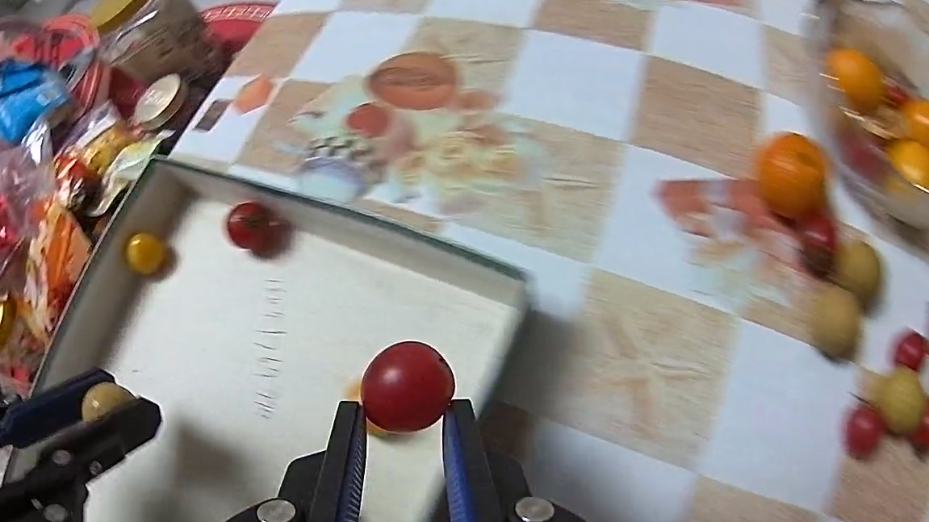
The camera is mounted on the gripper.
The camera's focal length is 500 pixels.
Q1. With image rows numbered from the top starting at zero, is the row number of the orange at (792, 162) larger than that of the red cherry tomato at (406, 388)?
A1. no

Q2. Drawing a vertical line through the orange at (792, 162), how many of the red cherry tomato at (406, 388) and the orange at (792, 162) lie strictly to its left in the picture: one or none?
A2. one

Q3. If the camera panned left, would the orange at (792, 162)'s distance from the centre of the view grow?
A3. yes

